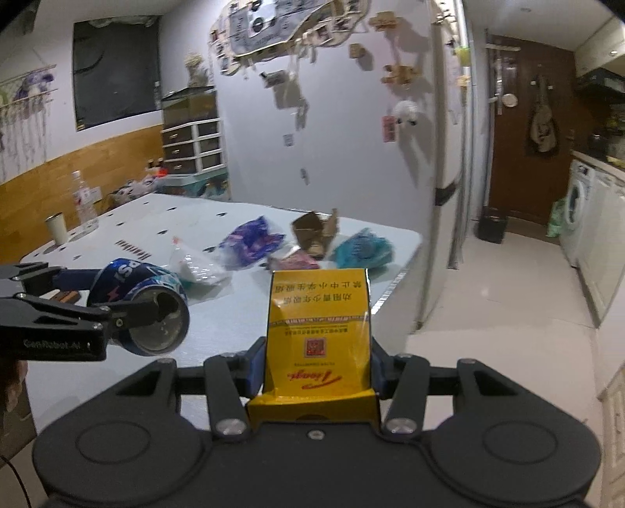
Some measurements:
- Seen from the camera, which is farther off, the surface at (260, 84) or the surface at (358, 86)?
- The surface at (260, 84).
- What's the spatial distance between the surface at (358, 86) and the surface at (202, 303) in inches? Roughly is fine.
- 38 inches.
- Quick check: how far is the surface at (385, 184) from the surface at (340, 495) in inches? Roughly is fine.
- 45 inches.
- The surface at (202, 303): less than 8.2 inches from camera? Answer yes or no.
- No.
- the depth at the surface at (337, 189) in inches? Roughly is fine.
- 48 inches.
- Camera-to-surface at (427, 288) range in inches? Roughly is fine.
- 49 inches.
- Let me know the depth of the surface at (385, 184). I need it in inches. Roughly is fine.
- 43 inches.
